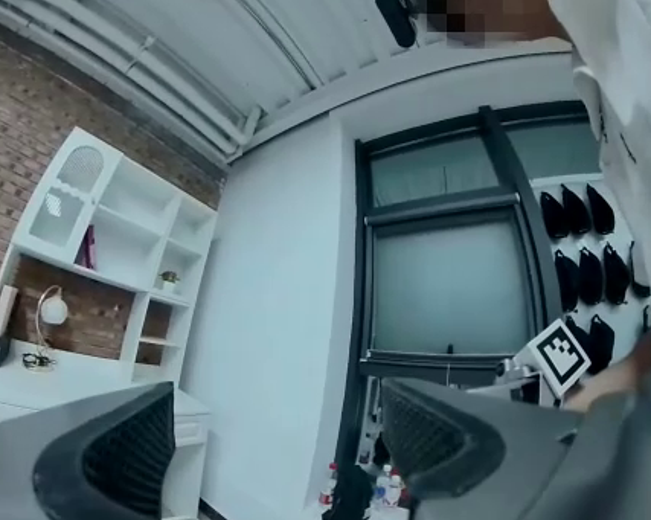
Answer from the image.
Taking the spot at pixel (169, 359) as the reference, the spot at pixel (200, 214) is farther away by 11.3 inches.
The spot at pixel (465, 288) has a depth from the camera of 42.5 inches.
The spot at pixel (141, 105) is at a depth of 45.0 inches.
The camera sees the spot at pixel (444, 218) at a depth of 49.5 inches.
